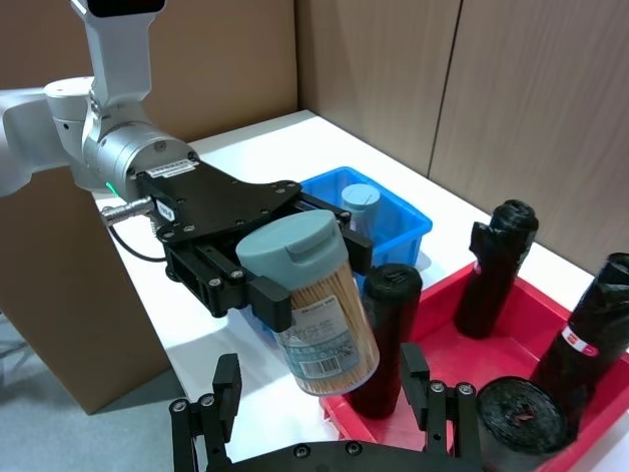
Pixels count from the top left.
**Question:** If I'm looking through this camera, how far away is pixel (282, 127) (cm)? Leave out the unit.
**Answer:** 85.7

**Question:** Is pixel (379, 108) more remote from the camera than pixel (516, 352)? (yes/no)
**Answer:** yes

**Question:** For this image, determine the depth of pixel (235, 199). Give it in cm. Leave out the unit.
**Answer:** 21.9

**Question:** From this vantage point, how far off is pixel (11, 387) (cm)? Leave out the unit.
**Answer:** 109.9

**Question:** i need the depth for pixel (420, 399)
Give it in cm. Leave out the unit.
**Answer:** 14.0

**Question:** What is the depth value of pixel (575, 164) (cm)? Leave out the unit.
**Answer:** 48.5

